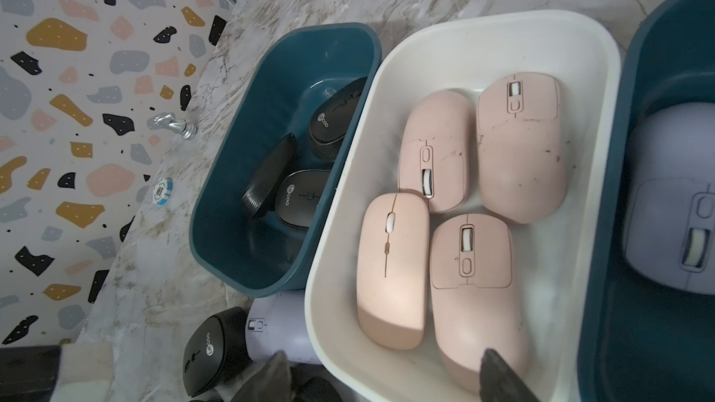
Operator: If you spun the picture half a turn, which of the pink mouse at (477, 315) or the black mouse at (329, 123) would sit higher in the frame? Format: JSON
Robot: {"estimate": "the pink mouse"}
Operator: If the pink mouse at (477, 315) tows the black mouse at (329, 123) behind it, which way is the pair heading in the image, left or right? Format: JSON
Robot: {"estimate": "right"}
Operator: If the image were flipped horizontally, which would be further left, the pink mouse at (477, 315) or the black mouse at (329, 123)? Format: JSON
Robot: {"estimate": "the pink mouse"}
